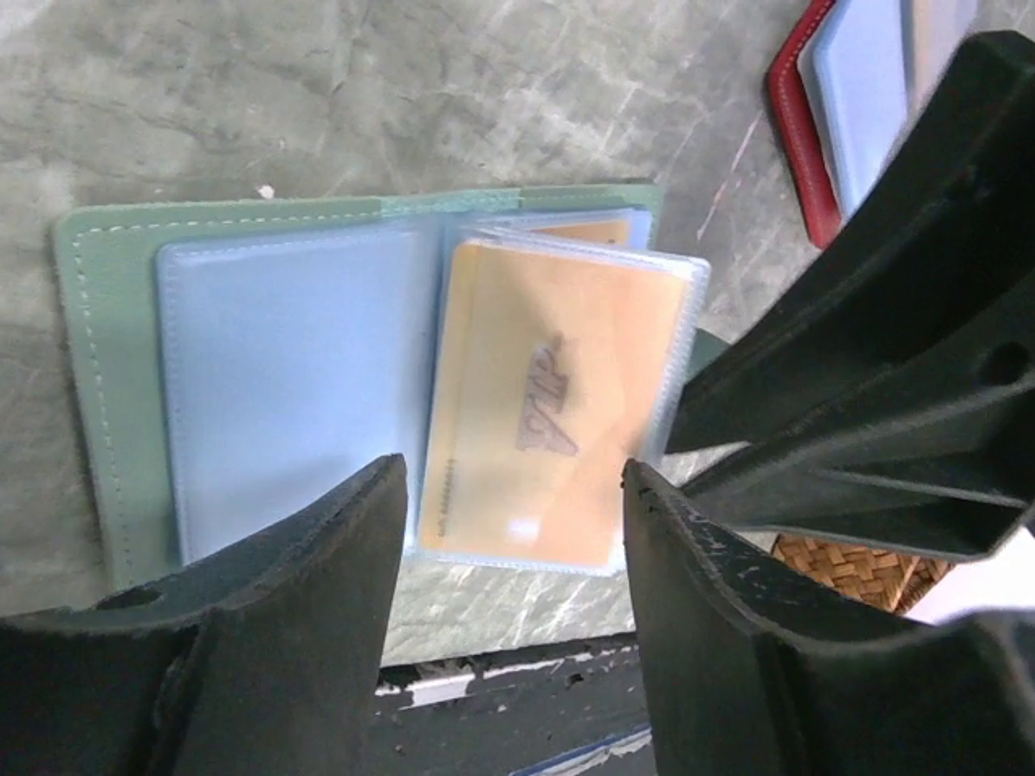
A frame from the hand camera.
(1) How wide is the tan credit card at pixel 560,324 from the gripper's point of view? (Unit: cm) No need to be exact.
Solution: 5
